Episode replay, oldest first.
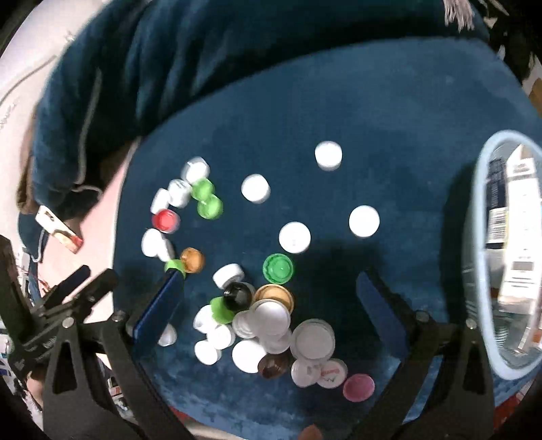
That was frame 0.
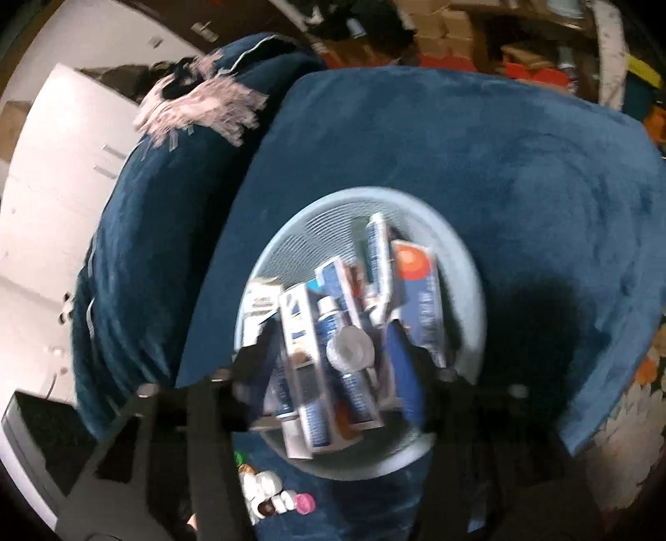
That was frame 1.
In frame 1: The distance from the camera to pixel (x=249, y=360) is 87 millimeters.
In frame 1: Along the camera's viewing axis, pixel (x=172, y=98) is 468 millimeters out.
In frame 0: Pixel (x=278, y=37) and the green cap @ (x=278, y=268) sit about 352 millimeters from each other.
